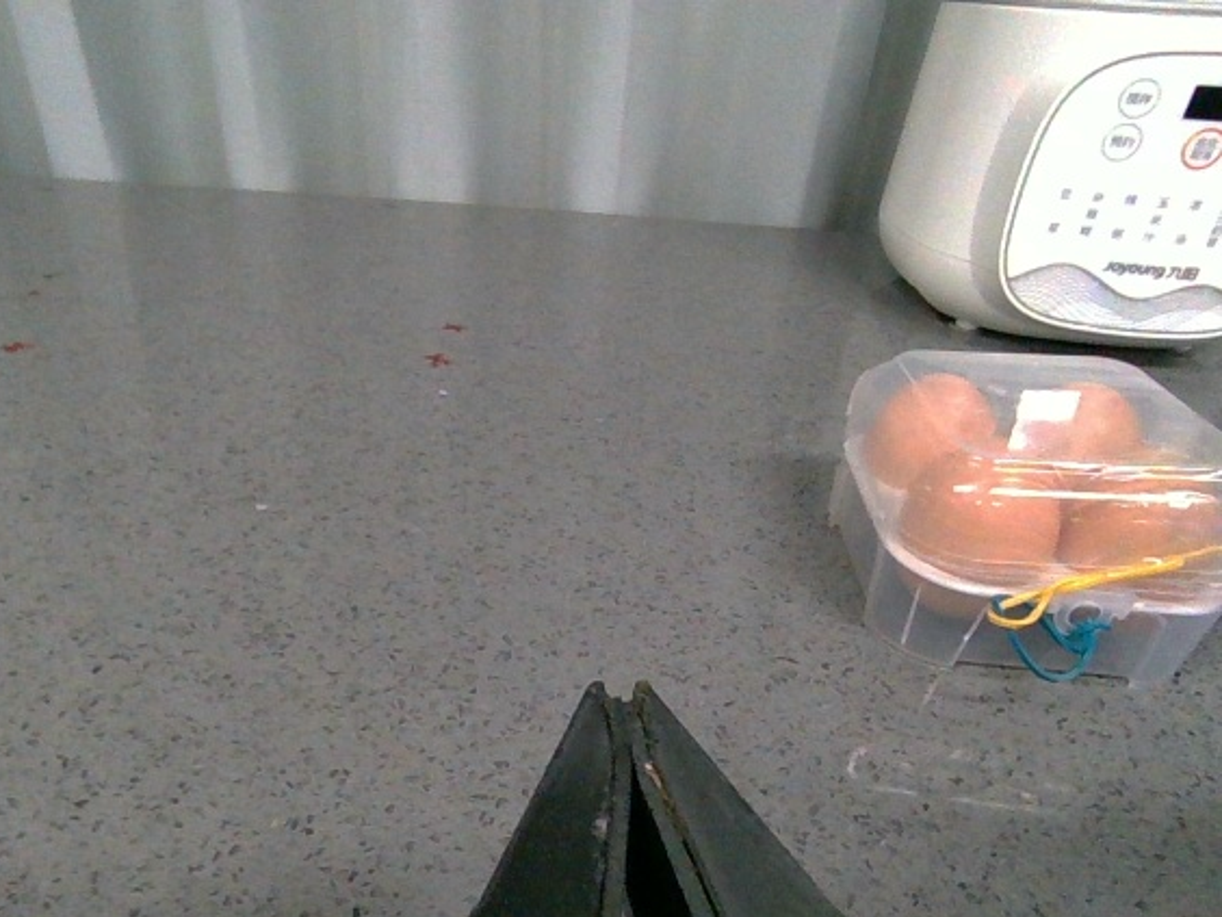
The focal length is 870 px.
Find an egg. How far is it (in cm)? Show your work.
Pixel: (941, 412)
Edge pixels: (867, 459), (979, 393)
Apparent size = √((979 − 867)² + (459 − 393)²) = 130 px
Real size ≈ 4.4 cm
Depth = focal length × real size ÷ apparent size = 870 × 4.4 ÷ 130 = 29.4 cm
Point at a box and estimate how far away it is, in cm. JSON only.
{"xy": [997, 475], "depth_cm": 24.2}
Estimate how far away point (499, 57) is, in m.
0.677
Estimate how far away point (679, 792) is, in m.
0.079
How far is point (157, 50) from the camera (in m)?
0.688
